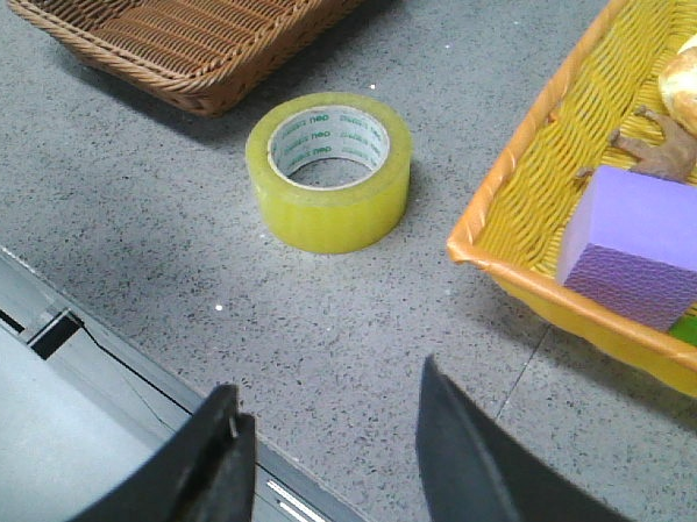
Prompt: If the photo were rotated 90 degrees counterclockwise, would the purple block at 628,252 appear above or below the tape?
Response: Above

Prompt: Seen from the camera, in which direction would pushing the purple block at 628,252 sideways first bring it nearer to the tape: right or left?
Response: Left

